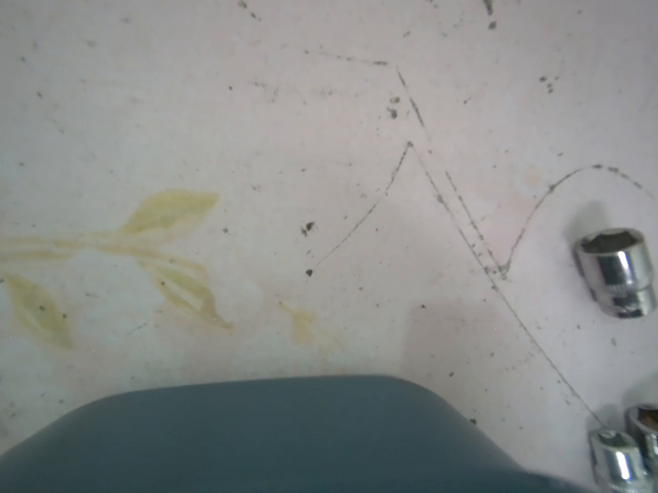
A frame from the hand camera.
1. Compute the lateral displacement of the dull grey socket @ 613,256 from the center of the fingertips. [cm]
9.0 right
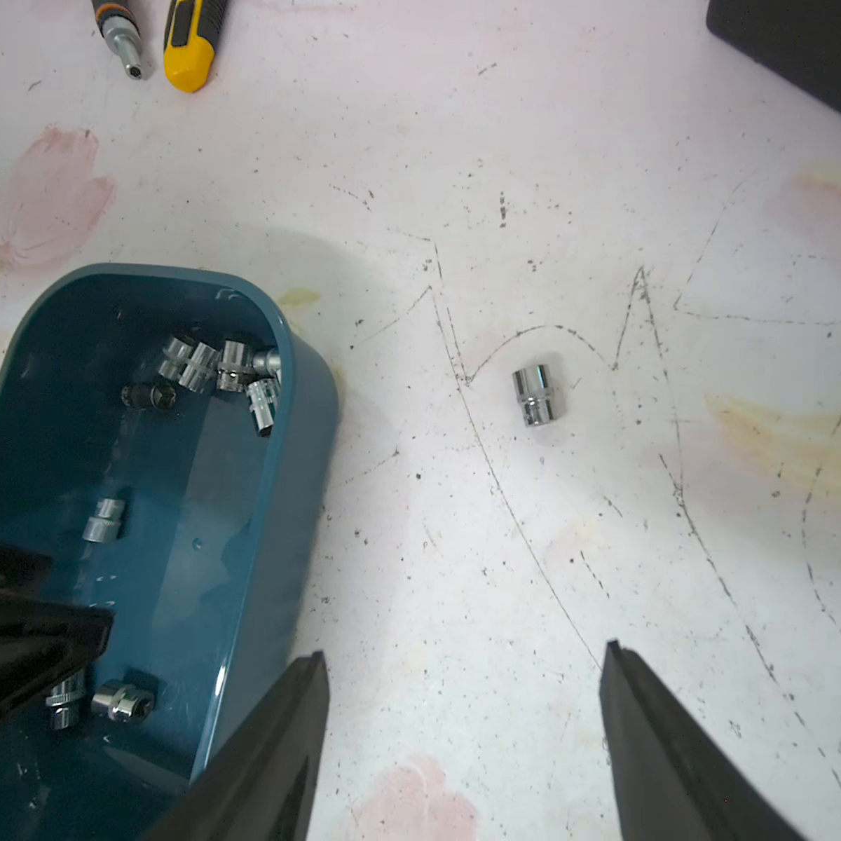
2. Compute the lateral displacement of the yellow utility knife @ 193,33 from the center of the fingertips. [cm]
18.2 left
